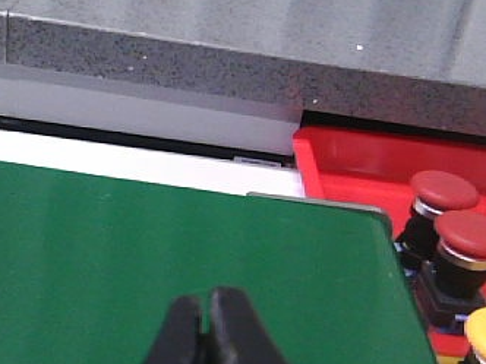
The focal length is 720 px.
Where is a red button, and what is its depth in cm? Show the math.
Location: (442, 190)
Edge pixels: (415, 190), (476, 190)
Size in the image = 476 - 415 = 61 px
Actual size ≈ 3.5 cm
Distance from the camera = focal length · actual size / size in the image = 720 · 3.5 / 61 = 41.3 cm
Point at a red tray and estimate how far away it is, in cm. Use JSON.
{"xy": [347, 165], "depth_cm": 56.1}
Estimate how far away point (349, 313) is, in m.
0.305
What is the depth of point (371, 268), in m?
0.337
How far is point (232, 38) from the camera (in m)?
0.535
